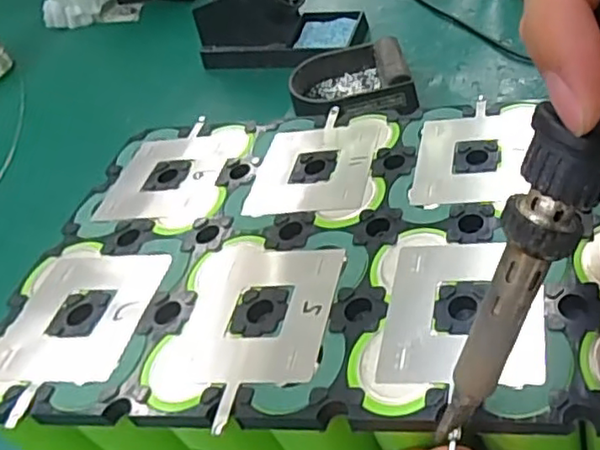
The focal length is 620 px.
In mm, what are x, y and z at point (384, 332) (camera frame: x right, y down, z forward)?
(28, 33, 202)

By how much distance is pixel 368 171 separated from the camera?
10.08 inches

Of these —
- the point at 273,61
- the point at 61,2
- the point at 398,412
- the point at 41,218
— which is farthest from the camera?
the point at 61,2

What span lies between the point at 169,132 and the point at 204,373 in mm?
139

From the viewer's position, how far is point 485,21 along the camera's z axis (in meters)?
0.561

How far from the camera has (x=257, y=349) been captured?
21.6 centimetres

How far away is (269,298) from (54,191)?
1.270 feet

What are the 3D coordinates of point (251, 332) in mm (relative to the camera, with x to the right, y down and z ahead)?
(-13, 33, 222)

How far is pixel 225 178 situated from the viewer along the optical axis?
28.3cm

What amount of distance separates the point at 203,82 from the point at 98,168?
0.121 metres

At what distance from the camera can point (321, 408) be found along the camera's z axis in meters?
0.193

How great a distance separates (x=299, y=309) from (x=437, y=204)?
0.198 ft

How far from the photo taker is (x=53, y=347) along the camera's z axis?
9.75 inches

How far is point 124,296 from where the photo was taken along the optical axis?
254 mm

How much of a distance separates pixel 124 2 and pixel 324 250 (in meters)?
0.630

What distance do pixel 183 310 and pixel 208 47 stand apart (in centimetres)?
42.8

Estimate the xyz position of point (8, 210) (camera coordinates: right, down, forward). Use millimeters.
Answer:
(-217, -18, 562)

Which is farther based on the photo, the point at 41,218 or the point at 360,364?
the point at 41,218

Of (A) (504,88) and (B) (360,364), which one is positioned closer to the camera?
(B) (360,364)

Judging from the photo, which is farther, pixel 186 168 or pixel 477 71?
pixel 477 71

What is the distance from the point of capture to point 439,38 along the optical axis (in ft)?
1.856

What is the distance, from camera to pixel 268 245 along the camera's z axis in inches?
9.66

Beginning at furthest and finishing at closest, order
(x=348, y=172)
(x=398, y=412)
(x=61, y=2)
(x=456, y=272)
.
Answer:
(x=61, y=2) → (x=348, y=172) → (x=456, y=272) → (x=398, y=412)
